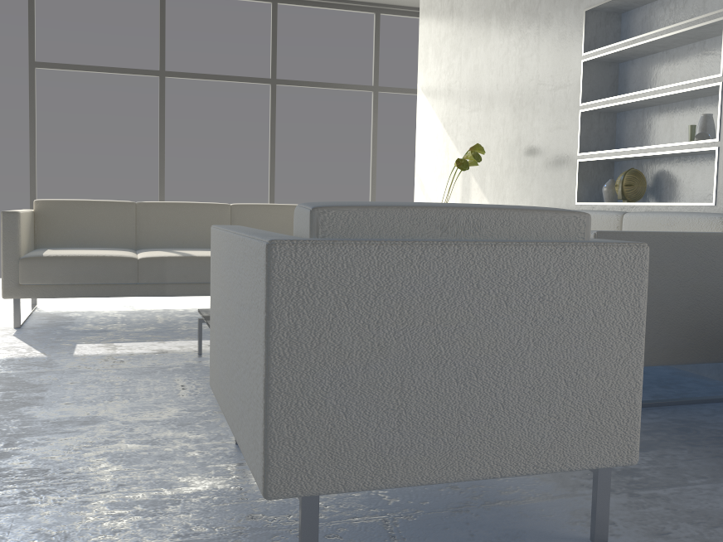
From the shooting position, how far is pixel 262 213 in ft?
15.1

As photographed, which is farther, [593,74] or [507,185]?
[507,185]

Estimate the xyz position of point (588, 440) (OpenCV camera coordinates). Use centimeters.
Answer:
(43, 32, 142)

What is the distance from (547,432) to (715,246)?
4.60 ft

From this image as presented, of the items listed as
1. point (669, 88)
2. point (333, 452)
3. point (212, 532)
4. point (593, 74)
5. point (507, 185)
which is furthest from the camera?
point (507, 185)

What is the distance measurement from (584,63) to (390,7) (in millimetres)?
3358

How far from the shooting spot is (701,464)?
195cm

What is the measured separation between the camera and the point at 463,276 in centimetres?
130

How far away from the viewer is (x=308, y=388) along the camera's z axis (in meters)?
1.23

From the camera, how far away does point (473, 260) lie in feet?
4.29

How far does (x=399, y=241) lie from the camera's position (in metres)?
1.27

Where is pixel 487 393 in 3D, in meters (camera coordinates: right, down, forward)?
(0.23, 0.22, 1.34)

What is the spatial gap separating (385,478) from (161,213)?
343 centimetres

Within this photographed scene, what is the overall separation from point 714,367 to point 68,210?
3438mm

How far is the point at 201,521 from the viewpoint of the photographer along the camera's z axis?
1505 millimetres

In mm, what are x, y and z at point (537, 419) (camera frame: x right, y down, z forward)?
(327, 276, 1377)

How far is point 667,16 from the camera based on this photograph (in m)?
3.48

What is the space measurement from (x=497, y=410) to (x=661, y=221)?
1.84 metres

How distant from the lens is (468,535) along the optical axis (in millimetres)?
1481

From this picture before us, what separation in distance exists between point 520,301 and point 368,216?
0.32 m

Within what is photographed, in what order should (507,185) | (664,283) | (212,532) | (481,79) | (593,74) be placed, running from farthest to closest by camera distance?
(481,79), (507,185), (593,74), (664,283), (212,532)

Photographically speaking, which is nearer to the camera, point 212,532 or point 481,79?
point 212,532
